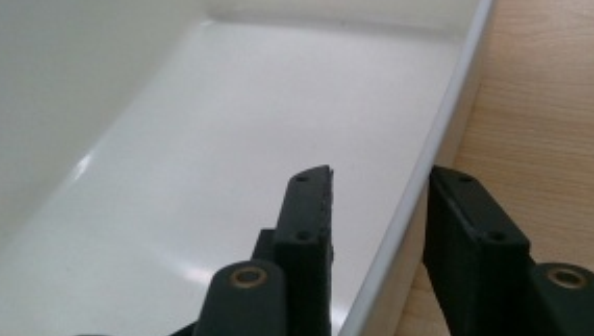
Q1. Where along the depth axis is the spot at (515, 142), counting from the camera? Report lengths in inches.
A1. 7.4

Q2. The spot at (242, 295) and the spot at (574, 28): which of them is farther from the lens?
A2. spot at (574, 28)

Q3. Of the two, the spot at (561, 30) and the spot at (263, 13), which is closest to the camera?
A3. spot at (561, 30)

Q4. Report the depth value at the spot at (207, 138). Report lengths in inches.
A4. 9.2

